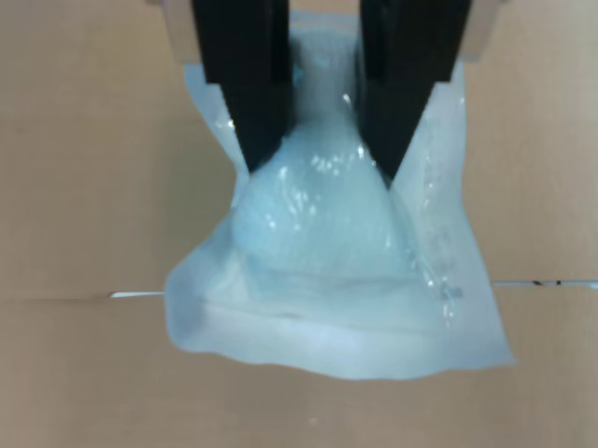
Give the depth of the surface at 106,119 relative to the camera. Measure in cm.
About 24.2 cm from the camera.
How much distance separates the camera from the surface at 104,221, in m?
Close to 0.227 m.
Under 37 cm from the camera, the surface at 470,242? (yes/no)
Yes.
